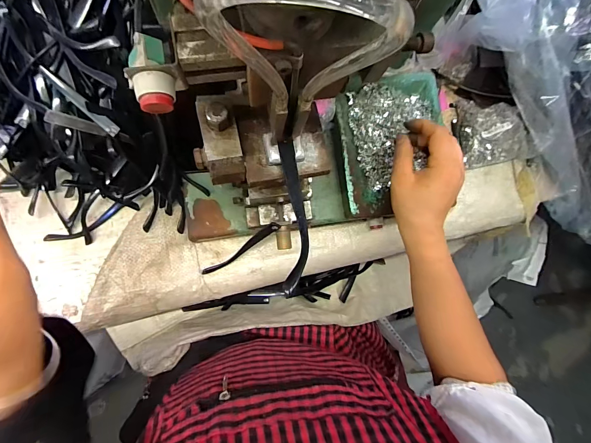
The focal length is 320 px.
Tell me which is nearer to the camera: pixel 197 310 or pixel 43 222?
pixel 43 222

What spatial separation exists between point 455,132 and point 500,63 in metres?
0.150

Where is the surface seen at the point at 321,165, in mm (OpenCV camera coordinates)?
(24, -53, 296)

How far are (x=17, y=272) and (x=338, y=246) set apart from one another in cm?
38.3

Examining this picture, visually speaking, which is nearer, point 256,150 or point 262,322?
point 256,150

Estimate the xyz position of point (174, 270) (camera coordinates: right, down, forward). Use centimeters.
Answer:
(-17.3, 7.0, 45.2)

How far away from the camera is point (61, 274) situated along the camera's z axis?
457 mm

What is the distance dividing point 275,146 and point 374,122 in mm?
230

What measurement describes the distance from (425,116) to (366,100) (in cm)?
9.8

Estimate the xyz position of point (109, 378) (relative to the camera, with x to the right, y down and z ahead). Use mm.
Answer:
(-332, 280, 565)

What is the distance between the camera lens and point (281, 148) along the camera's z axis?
0.926 ft

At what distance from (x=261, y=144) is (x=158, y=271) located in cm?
26.2

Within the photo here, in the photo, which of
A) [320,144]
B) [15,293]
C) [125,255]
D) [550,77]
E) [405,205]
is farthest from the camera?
[550,77]

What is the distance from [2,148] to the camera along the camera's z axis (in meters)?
0.424

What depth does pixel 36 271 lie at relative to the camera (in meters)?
0.453

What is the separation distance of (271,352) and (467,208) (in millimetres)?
436

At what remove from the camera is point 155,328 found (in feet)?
1.743

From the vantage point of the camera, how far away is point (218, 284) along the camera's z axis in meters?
0.465

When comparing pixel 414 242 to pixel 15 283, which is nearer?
pixel 15 283

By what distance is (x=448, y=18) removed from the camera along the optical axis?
0.520 meters

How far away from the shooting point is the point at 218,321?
19.26 inches

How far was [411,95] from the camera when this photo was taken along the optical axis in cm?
48.2

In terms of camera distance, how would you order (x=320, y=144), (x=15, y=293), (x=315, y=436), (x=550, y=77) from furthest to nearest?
(x=550, y=77) → (x=320, y=144) → (x=315, y=436) → (x=15, y=293)
